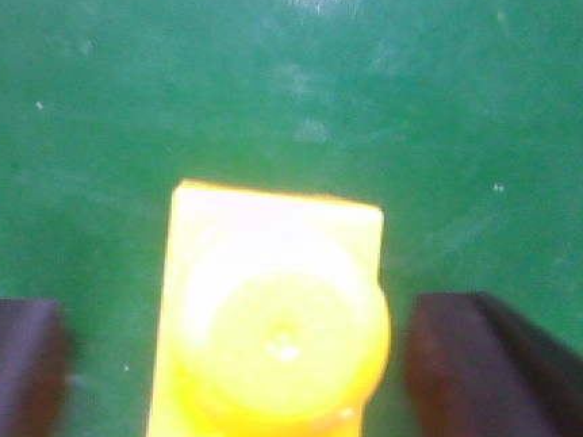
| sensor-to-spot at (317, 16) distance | 6 inches |
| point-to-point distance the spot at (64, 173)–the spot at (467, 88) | 4 inches |
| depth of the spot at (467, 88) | 6 inches |
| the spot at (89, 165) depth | 6 inches |
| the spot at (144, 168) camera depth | 6 inches |
